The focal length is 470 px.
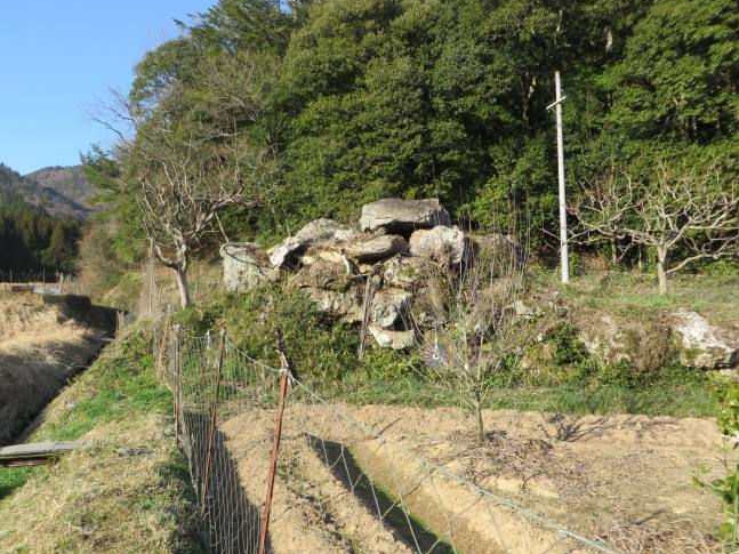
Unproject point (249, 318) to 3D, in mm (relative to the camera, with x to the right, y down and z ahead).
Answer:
(-2544, 873, 9949)

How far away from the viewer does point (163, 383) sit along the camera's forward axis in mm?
8257

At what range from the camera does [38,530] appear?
145 inches

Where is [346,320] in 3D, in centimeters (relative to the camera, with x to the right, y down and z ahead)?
(-47, 89, 960)

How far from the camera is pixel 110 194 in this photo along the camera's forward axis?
19.8m

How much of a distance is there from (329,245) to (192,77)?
11374 mm

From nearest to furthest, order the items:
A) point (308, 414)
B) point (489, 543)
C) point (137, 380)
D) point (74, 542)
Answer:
1. point (74, 542)
2. point (489, 543)
3. point (308, 414)
4. point (137, 380)

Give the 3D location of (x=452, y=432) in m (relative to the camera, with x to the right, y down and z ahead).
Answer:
(1.08, 2.01, 6.08)

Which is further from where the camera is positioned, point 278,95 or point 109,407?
point 278,95

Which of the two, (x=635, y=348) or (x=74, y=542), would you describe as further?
(x=635, y=348)

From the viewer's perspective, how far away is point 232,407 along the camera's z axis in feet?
23.4

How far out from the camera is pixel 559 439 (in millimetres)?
5864

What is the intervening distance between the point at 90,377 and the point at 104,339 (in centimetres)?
480

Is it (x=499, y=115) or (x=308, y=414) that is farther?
(x=499, y=115)

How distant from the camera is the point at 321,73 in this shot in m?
14.4

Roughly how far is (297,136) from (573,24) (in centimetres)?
931

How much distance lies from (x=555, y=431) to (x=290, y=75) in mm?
12930

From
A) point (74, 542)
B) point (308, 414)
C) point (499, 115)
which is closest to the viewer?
point (74, 542)

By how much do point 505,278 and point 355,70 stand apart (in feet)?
35.3

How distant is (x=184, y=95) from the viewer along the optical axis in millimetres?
16649

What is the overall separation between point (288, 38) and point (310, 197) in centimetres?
831

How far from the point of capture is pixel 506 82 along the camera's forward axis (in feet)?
45.0

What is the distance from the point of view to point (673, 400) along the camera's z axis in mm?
7389
